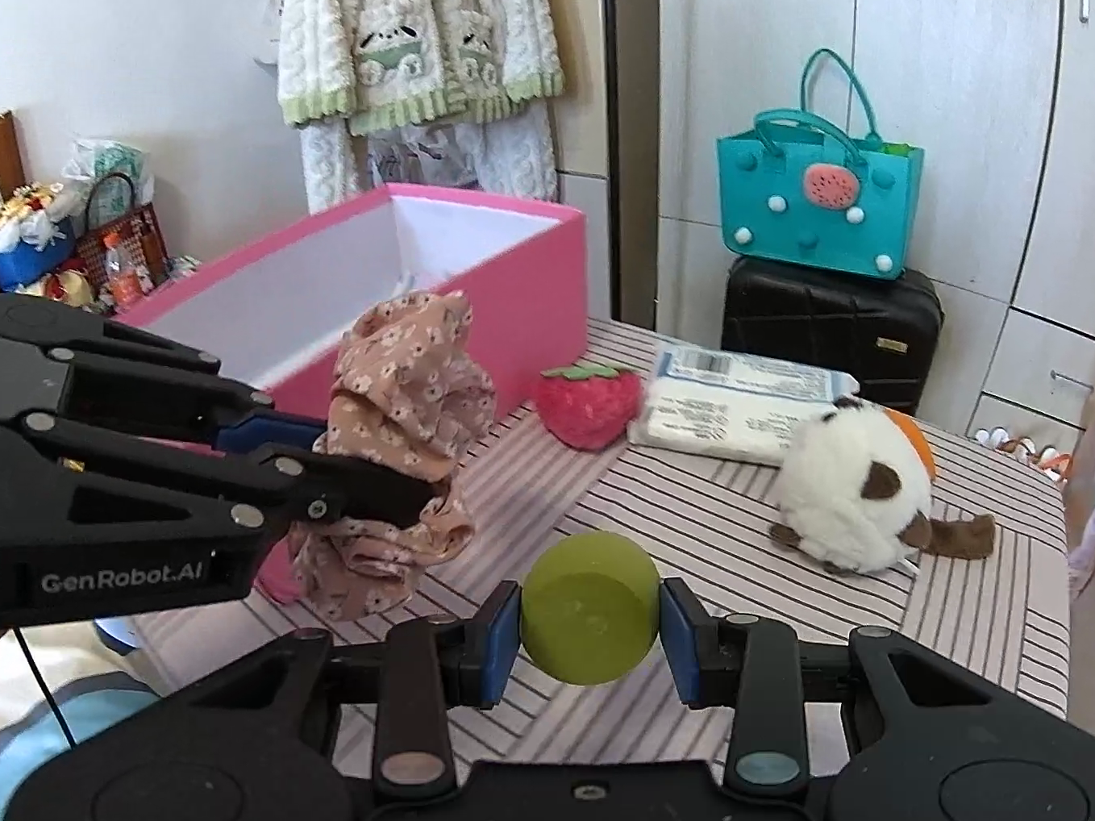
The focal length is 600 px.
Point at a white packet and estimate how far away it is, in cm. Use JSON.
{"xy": [738, 406], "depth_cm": 34.3}
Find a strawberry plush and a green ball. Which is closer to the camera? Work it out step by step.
Strawberry plush: pixel (589, 406), depth ≈ 32.9 cm
Green ball: pixel (590, 609), depth ≈ 14.8 cm
Compare the depths: 14.8 < 32.9
Closer: green ball
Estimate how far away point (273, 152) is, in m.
1.249
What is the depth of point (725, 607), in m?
0.263
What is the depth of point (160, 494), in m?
0.092
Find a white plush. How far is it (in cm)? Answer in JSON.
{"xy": [859, 482], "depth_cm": 23.6}
